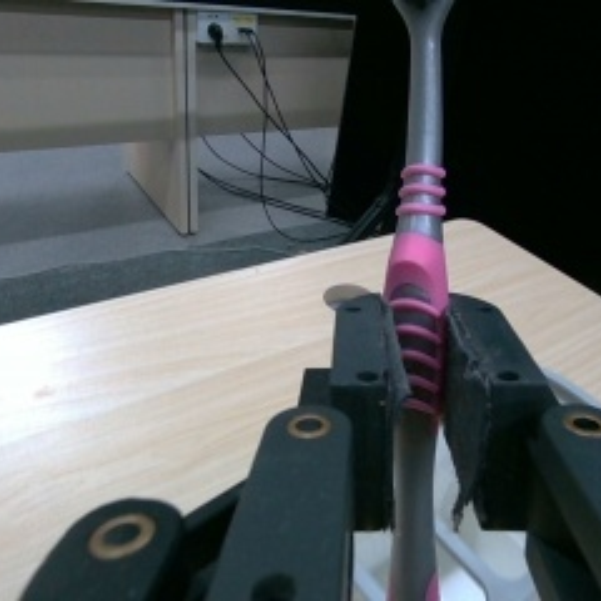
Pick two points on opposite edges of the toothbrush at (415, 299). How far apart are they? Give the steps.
True size: about 1.2 cm
Opposite edges: (386, 299), (446, 300)
Size in the image = sqrt((446 - 386)^2 + (300 - 299)^2) = 60 px
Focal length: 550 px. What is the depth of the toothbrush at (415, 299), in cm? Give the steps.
Distance from the camera = focal length * true size / size in the image = 550 * 1.2 / 60 = 11.0 cm
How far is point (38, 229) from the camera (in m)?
1.641
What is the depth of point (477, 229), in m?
0.666
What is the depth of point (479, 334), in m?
0.091
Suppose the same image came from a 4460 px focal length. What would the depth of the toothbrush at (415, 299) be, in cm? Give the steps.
Distance from the camera = focal length * true size / size in the image = 4460 * 1.2 / 60 = 89.2 cm
